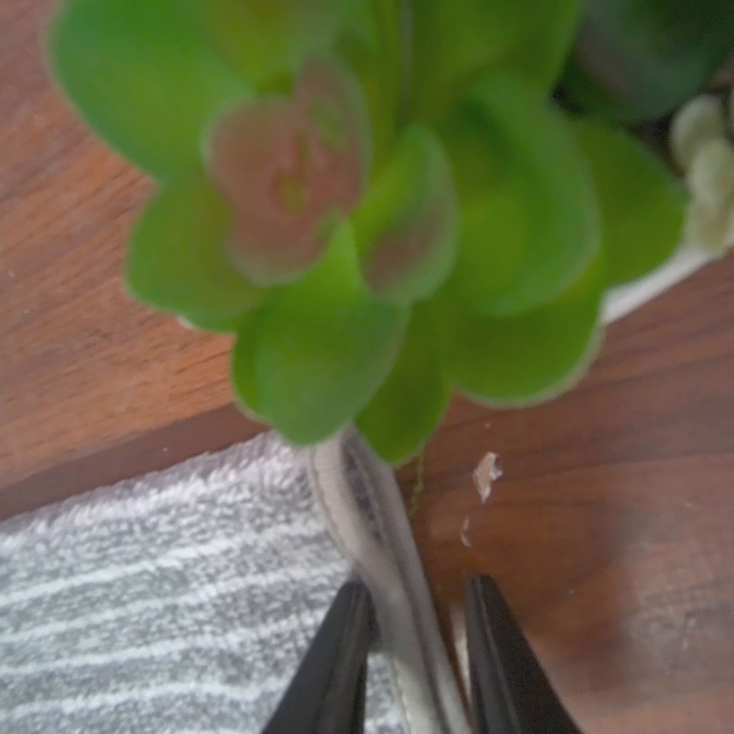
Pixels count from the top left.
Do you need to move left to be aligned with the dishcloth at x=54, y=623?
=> yep
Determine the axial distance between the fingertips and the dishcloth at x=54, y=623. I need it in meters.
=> ~0.016 m
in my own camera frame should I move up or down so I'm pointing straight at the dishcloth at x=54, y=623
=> down
